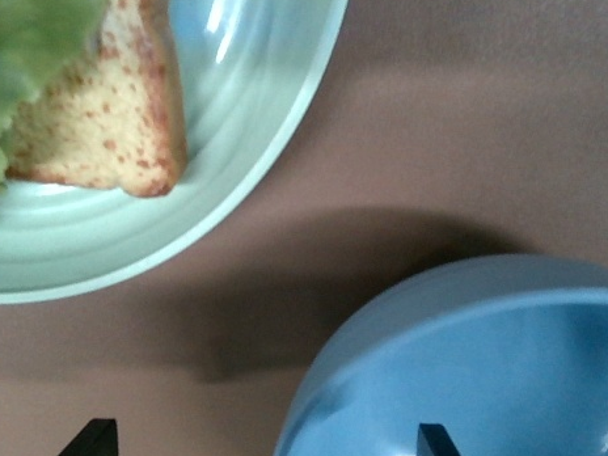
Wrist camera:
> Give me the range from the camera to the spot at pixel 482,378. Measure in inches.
7.1 in.
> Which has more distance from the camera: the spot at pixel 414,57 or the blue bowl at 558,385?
The blue bowl at 558,385.
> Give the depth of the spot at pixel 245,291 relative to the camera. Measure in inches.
6.7 in.
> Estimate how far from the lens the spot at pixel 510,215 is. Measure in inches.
6.2 in.
